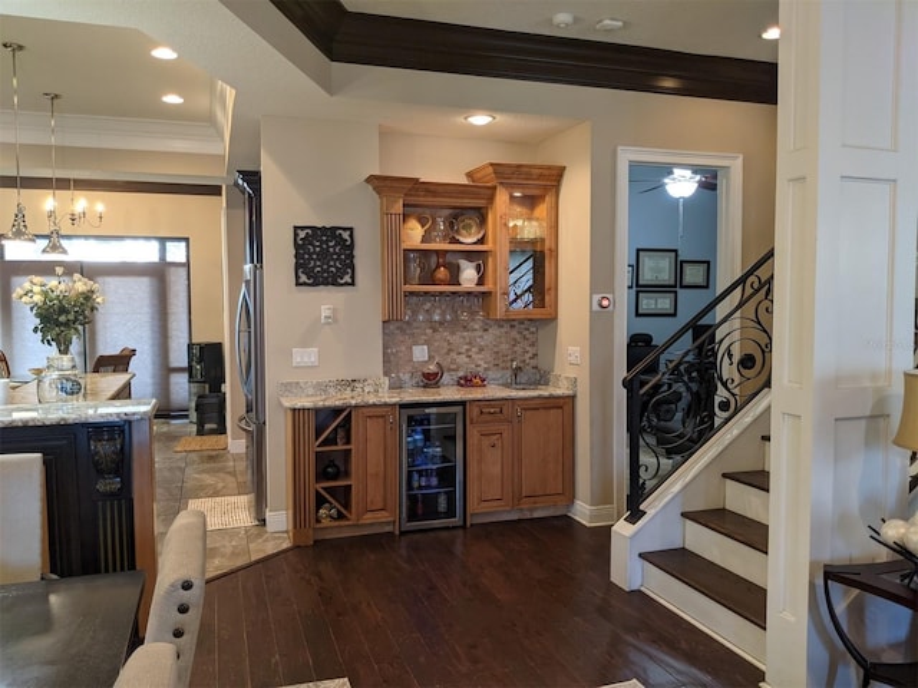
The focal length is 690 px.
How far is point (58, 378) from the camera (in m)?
3.936
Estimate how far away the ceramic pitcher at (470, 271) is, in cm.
505.9
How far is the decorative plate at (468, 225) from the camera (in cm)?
510.5
